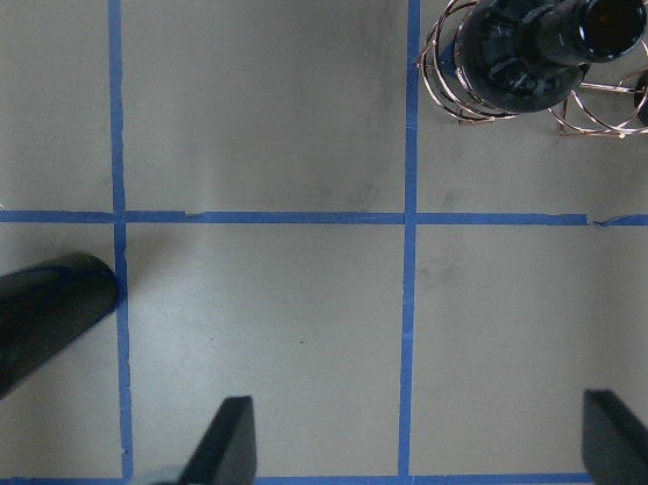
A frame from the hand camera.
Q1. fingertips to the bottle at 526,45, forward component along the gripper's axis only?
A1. Approximately 0.109 metres.

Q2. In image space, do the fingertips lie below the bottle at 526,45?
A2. Yes.

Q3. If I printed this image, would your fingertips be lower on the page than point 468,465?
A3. No.

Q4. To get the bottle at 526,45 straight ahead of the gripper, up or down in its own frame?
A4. Go up.

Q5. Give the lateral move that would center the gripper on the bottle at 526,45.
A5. About 0.060 metres to the right.

